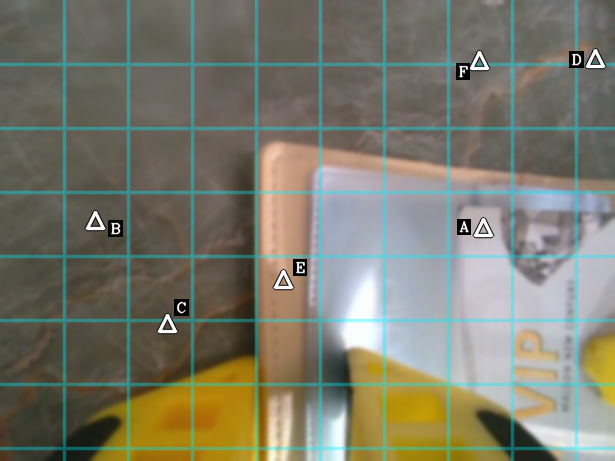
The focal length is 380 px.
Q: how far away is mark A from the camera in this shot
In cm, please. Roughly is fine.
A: 11 cm
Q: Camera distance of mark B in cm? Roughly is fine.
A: 8 cm
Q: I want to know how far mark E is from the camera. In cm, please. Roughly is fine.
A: 9 cm
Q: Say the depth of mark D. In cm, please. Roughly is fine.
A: 16 cm
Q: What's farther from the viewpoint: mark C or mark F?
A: mark F
